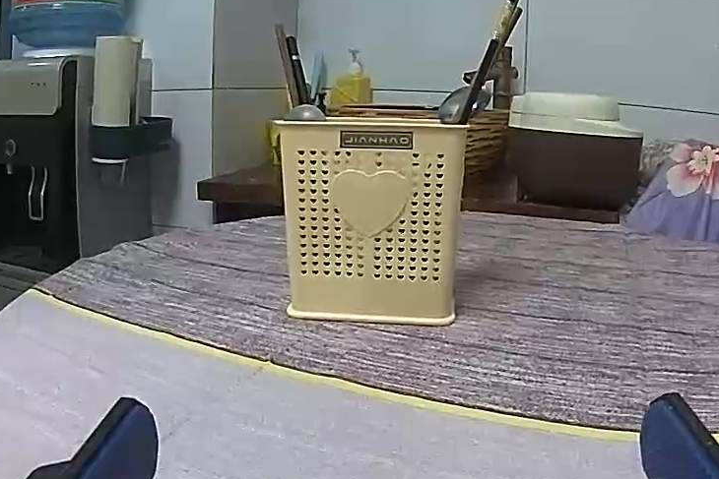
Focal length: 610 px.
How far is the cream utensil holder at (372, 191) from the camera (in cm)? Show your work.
Actual size: about 12.9 cm
Opposite edges: (286, 214), (457, 223)
Apparent size = sqrt((457 - 286)^2 + (223 - 214)^2) = 171 px
Distance = focal length * actual size / apparent size = 610 * 12.9 / 171 = 46.0 cm
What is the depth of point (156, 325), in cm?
44.3
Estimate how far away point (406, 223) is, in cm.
45.2
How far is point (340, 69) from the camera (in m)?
1.520
